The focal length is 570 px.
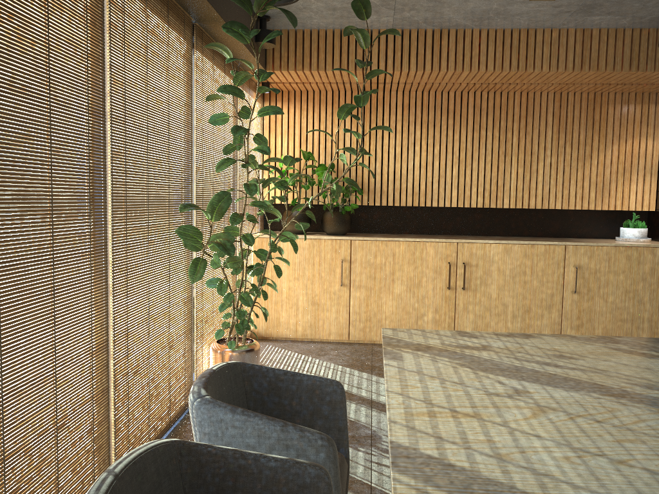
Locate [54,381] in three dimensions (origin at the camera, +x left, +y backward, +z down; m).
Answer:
(1.25, -2.60, 0.61)

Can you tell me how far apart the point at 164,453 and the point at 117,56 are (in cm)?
227

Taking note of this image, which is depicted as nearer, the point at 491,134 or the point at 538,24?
the point at 538,24

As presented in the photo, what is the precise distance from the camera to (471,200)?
23.5ft

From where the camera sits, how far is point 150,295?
3710 millimetres

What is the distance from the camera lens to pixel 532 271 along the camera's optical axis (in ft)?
21.6

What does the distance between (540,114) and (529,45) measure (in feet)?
4.47

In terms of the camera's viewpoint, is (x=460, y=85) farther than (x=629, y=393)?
Yes

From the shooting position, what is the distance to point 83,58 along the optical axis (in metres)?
2.79

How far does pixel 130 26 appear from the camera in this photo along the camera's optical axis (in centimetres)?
331

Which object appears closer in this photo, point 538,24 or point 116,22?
point 116,22

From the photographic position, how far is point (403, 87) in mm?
6827

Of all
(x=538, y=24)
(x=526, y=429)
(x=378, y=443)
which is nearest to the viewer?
(x=526, y=429)

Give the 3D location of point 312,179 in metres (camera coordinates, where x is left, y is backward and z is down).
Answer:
(0.21, -7.08, -0.83)

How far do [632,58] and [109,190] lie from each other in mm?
5311

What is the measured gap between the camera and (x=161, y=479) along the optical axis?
1.77m

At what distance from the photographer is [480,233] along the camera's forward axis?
738 cm

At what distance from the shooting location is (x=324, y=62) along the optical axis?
6.05 m

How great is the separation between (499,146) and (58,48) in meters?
5.63

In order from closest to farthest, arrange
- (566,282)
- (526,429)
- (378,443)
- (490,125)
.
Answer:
(526,429) < (378,443) < (566,282) < (490,125)

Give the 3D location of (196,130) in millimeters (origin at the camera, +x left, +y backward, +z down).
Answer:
(1064, -4570, -935)

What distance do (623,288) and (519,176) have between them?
1774mm

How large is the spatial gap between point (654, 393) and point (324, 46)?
4774 mm
